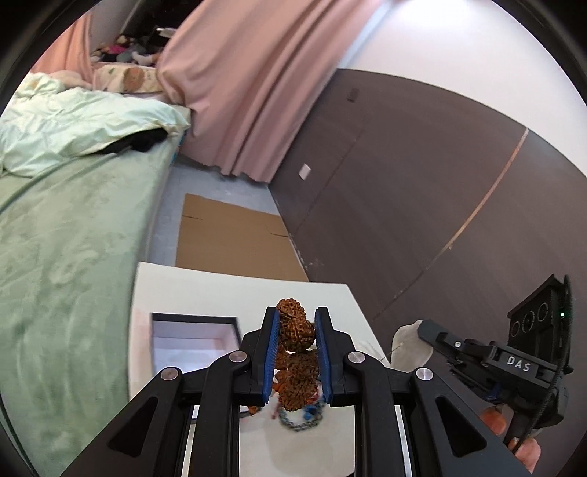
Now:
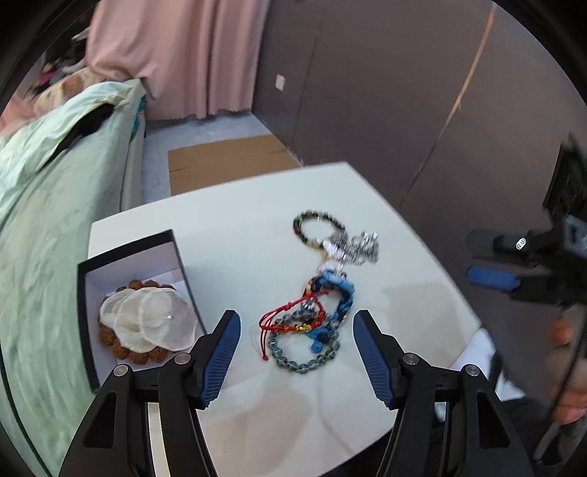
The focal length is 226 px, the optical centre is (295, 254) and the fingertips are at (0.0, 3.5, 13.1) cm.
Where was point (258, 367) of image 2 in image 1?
[265, 422]
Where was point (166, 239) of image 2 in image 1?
[229, 324]
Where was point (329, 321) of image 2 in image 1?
[318, 401]
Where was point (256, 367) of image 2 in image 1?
[264, 422]
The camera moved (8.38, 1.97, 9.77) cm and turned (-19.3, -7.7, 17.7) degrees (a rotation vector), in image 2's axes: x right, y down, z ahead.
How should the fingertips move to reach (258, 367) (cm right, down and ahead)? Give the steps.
Same point in image 1: (265, 422)
Lens distortion: too large to triangulate
Depth by eye: about 17.6 cm
Right of the camera: about -3.2 cm
Down from the camera: about 9.7 cm
Offset = (right, down, depth) - fingertips = (-3.2, 9.7, 17.6) - (0.0, 3.5, 13.1) = (-3.2, 6.2, 4.5) cm
Between the fingers? no
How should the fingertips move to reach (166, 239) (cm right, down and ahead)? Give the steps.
Same point in image 1: (229, 324)
Lens distortion: too large to triangulate
Depth by eye: about 17.4 cm
Right of the camera: about -11.3 cm
Down from the camera: about -1.4 cm
Offset = (right, down, depth) - fingertips = (-11.3, -1.4, 17.4) - (0.0, 3.5, 13.1) = (-11.3, -4.9, 4.3) cm
Between the fingers? no
